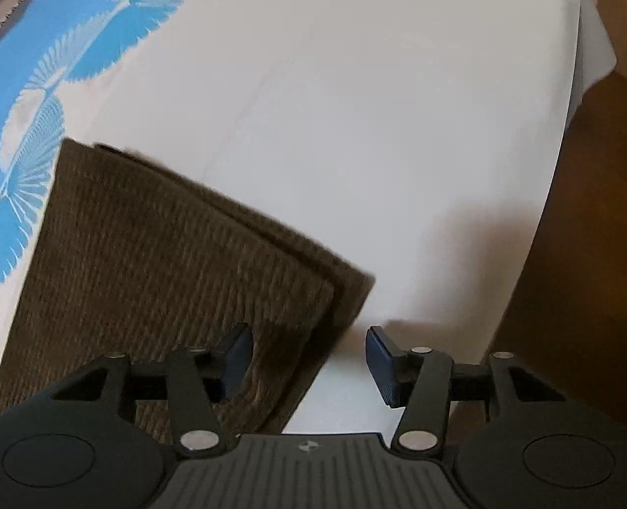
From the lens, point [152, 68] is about 313 mm away.
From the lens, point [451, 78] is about 226 mm away.
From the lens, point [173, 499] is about 43 mm away.
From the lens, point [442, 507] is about 42 mm away.
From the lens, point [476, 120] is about 214 mm away.
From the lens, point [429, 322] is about 195 mm away.
